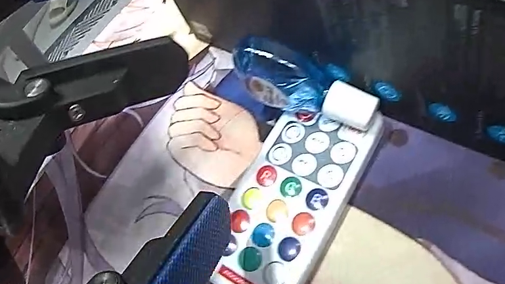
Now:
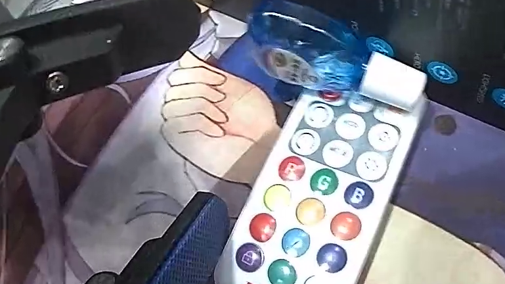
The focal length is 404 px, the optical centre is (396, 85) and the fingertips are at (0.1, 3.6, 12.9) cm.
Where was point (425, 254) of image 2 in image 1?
[375, 248]
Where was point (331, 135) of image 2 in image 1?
[301, 149]
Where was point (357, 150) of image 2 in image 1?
[320, 162]
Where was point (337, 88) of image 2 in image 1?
[309, 110]
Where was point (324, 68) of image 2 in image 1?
[292, 94]
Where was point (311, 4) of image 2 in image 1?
[282, 41]
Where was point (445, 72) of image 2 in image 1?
[390, 91]
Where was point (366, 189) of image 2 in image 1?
[323, 195]
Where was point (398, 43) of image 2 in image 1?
[355, 69]
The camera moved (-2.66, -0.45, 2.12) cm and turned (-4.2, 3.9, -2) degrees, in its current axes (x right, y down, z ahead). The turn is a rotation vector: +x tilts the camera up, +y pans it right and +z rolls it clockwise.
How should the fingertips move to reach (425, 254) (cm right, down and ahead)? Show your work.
In image 1: (375, 248)
Lens distortion: large, but it has little effect on this depth
Corrected for the turn = (375, 248) rotated by (4.2, -3.9, 2) degrees = (343, 214)
Disparity in x = 343 − 425 = -82 px
Pixels from centre = 343 − 396 = -53 px
Depth = (focal length × move right − pixels from centre × move ahead) ÷ disparity = (404 × (-2.66) − (-53) × 2.12) ÷ (-82) = (-1074.64 − (-112.36)) ÷ (-82) = -962.28 ÷ (-82) = 11.7 cm
Right of the camera ≈ 0.9 cm
Down from the camera ≈ 5.2 cm
Offset = (right, down, depth) − fingertips = (0.9, 5.2, 11.7) − (0.1, 3.6, 12.9) = (0.8, 1.6, -1.2) cm
Between the fingers? maybe
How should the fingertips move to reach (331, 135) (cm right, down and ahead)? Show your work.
In image 1: (301, 149)
Lens distortion: small
Corrected for the turn = (301, 149) rotated by (4.2, -3.9, 2) degrees = (271, 116)
Disparity in x = 271 − 331 = -60 px
Pixels from centre = 271 − 396 = -125 px
Depth = (focal length × move right − pixels from centre × move ahead) ÷ disparity = (404 × (-2.66) − (-125) × 2.12) ÷ (-60) = (-1074.64 − (-265)) ÷ (-60) = -809.64 ÷ (-60) = 13.5 cm
Right of the camera = (x − centre x) × depth ÷ focal length = (331 − 396) × 13.5 ÷ 404 = -2.2 cm
Down from the camera = (y − centre y) × depth ÷ focal length = (135 − 85) × 13.5 ÷ 404 = 1.7 cm
Offset = (right, down, depth) − fingertips = (-2.2, 1.7, 13.5) − (0.1, 3.6, 12.9) = (-2.3, -1.9, 0.6) cm
Between the fingers? no
